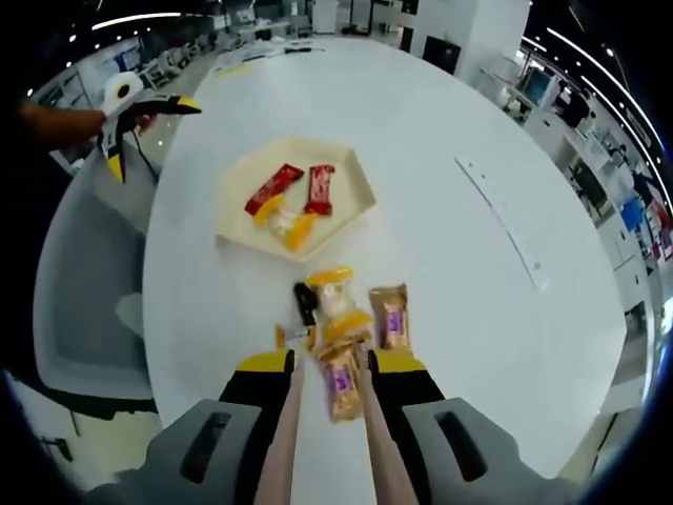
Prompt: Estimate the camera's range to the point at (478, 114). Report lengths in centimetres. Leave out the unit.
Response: 52

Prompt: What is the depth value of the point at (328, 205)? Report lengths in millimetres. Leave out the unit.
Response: 279

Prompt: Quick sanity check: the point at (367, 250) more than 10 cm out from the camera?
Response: yes

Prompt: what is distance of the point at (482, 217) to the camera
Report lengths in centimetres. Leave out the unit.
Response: 31

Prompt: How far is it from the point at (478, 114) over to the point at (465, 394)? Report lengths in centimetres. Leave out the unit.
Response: 79

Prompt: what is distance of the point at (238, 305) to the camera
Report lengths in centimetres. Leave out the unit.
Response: 23

